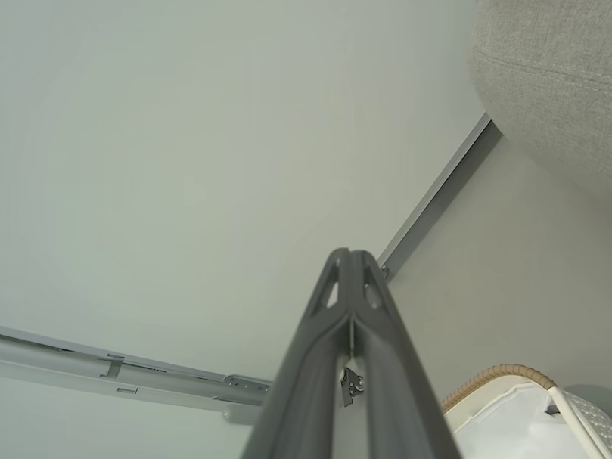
(1) Is point (561, 363) or point (34, 70) the nearer one?
Solution: In the comparison between point (561, 363) and point (34, 70), the closer to the camera is point (561, 363).
(2) How far back from point (610, 5) is point (518, 355) along the optical axis?
Solution: The depth of point (518, 355) exceeds that of point (610, 5) by 33 cm.
(3) Point (550, 435) and point (302, 54): which is further from the camera?
Solution: Checking point (550, 435) against point (302, 54), the farther from the camera turns out to be point (302, 54).
(4) Estimate the camera's range to point (190, 395).
Solution: Looking through the camera, point (190, 395) is about 81 cm away.
